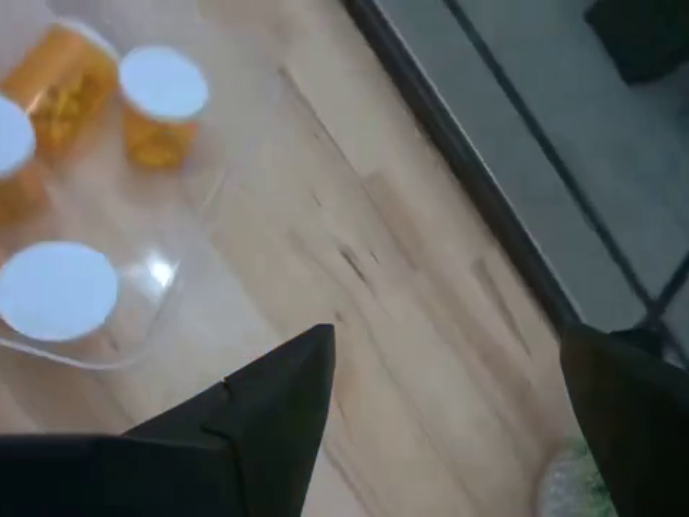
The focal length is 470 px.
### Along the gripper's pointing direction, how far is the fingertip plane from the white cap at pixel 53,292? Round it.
9 centimeters

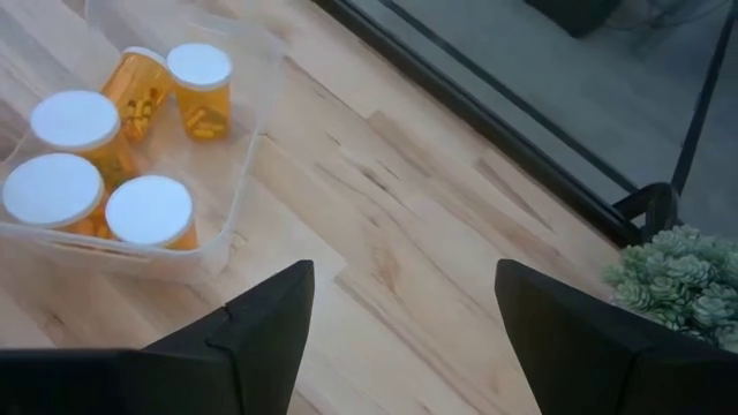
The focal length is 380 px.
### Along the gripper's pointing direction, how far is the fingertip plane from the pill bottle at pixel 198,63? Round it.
20 centimeters

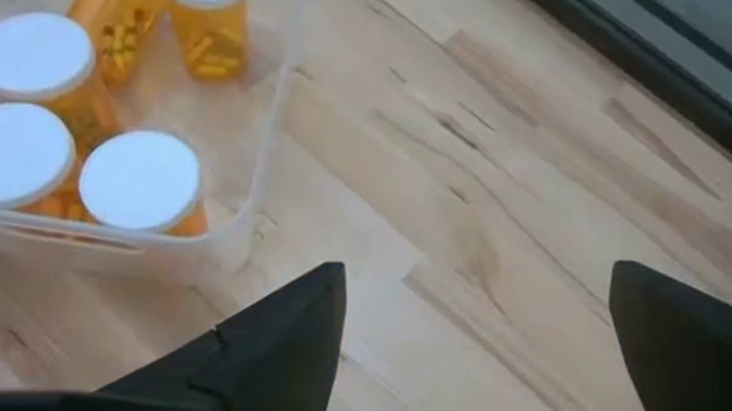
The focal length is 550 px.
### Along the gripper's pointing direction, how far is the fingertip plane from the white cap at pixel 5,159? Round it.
11 centimeters

